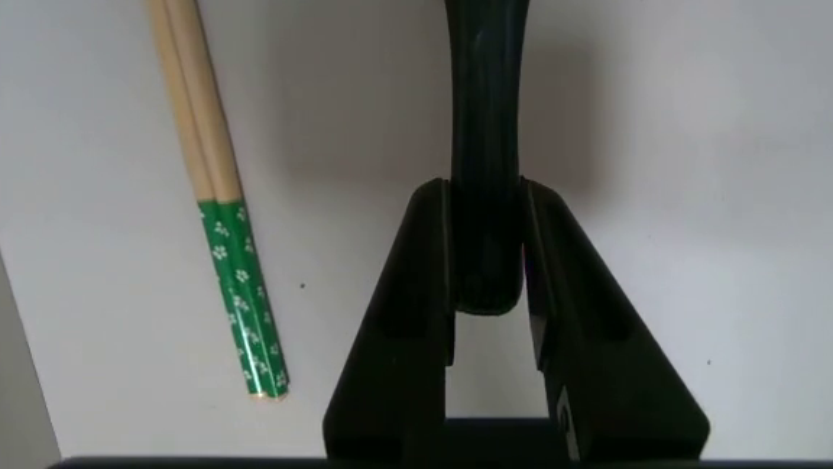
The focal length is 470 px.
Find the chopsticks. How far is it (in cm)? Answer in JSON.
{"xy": [207, 165], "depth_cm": 16.7}
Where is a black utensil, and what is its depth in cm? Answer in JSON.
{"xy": [482, 107], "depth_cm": 11.4}
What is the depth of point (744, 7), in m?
0.153
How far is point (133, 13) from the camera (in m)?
0.156
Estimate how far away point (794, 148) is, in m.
0.164
